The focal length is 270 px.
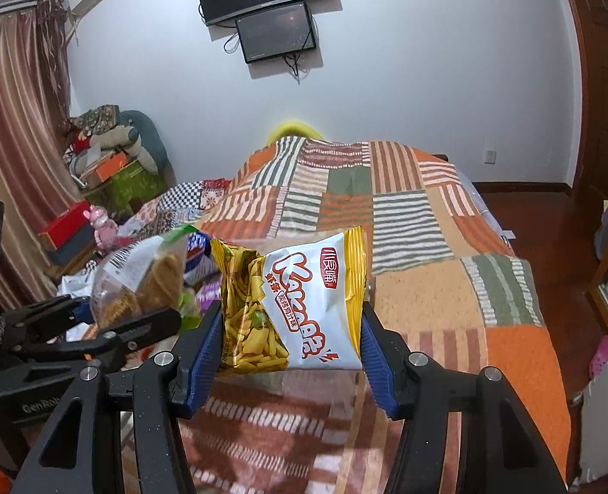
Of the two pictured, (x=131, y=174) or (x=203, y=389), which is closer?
(x=203, y=389)

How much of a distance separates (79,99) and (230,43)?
1416 mm

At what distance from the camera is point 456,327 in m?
0.218

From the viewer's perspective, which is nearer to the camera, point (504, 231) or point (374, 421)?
point (374, 421)

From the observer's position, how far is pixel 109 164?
1247 mm

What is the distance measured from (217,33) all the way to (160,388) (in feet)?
5.549

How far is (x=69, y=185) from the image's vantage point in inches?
49.08

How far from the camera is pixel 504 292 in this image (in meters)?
0.230

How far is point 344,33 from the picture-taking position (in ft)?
3.487

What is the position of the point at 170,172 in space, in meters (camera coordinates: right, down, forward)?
(-0.955, -0.538, 1.700)

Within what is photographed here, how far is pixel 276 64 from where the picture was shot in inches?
47.81

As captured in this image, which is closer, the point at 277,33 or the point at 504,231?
the point at 277,33

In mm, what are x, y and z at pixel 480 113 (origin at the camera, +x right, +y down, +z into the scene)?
(1069, -781, 1191)

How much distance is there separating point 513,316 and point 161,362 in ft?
0.978

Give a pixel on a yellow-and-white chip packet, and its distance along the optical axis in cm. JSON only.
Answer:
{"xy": [296, 305], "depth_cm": 10.5}

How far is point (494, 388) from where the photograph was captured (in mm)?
56

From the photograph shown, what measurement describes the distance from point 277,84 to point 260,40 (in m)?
0.285

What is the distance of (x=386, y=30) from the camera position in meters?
1.012
